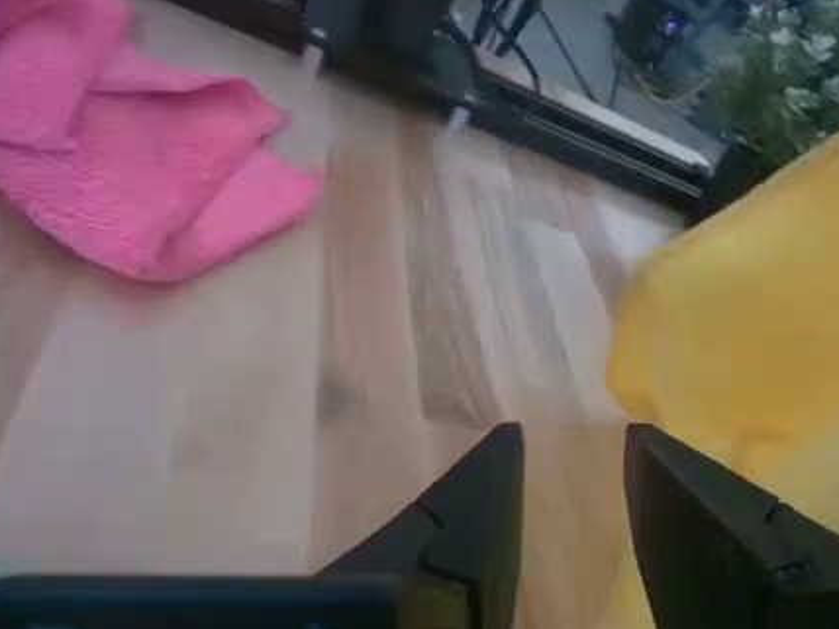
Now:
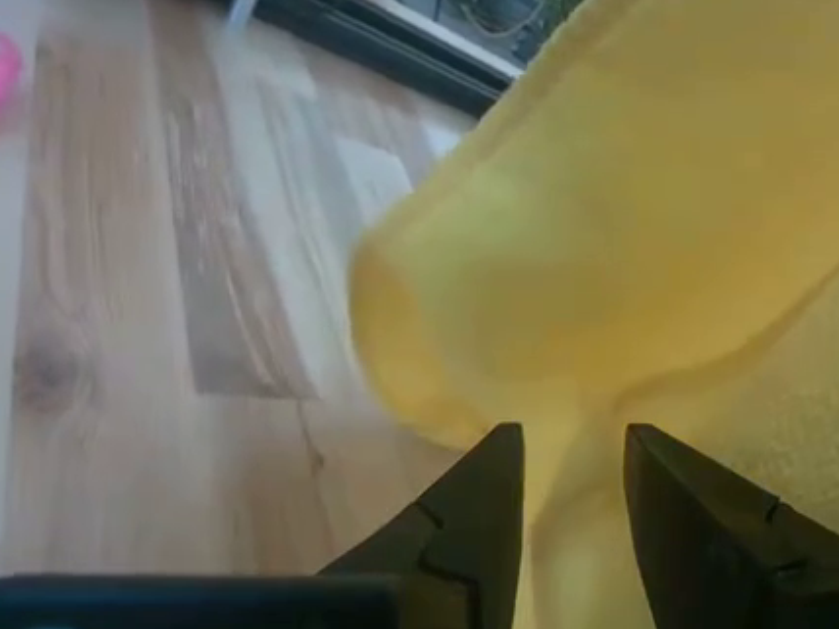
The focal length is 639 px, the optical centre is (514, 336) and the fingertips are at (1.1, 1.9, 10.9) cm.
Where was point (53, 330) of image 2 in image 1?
[338, 368]
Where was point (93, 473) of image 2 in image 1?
[360, 469]
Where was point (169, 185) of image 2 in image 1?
[406, 264]
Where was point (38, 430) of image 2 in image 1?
[330, 436]
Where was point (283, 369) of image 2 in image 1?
[482, 405]
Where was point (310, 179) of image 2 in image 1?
[505, 256]
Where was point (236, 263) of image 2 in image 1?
[451, 324]
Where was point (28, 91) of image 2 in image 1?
[322, 197]
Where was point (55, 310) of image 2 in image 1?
[339, 354]
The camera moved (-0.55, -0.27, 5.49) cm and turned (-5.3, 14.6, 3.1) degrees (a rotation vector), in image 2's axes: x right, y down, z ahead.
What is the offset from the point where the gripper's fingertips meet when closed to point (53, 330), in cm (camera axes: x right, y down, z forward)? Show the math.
Match in image 1: (338, 368)
Lens distortion: small
Corrected for the turn = (338, 368) rotated by (5.3, -14.6, -3.1) degrees = (146, 324)
Disparity in x = 146 - 53 = 93 px
Pixels from centre = 146 - 514 = -368 px
Depth = (focal length · move right - pixels from centre · move ahead) / disparity = (639 · (-0.55) - (-368) · 5.49) / 93 = (-351.45 - (-2020.32)) / 93 = 1668.87 / 93 = 17.9 cm
Right of the camera ≈ -13.1 cm
Down from the camera ≈ -0.2 cm
Offset = (right, down, depth) - fingertips = (-13.1, -0.2, 17.9) - (1.1, 1.9, 10.9) = (-14.2, -2.1, 7.0) cm
Between the fingers? no
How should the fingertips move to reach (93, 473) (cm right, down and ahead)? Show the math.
Match in image 1: (360, 469)
Lens distortion: small
Corrected for the turn = (360, 469) rotated by (5.3, -14.6, -3.1) degrees = (183, 432)
Disparity in x = 183 - 93 = 90 px
Pixels from centre = 183 - 514 = -331 px
Depth = (focal length · move right - pixels from centre · move ahead) / disparity = (639 · (-0.55) - (-331) · 5.49) / 90 = (-351.45 - (-1817.19)) / 90 = 1465.74 / 90 = 16.3 cm
Right of the camera ≈ -10.9 cm
Down from the camera ≈ 3.5 cm
Offset = (right, down, depth) - fingertips = (-10.9, 3.5, 16.3) - (1.1, 1.9, 10.9) = (-12.0, 1.6, 5.4) cm
Between the fingers? no
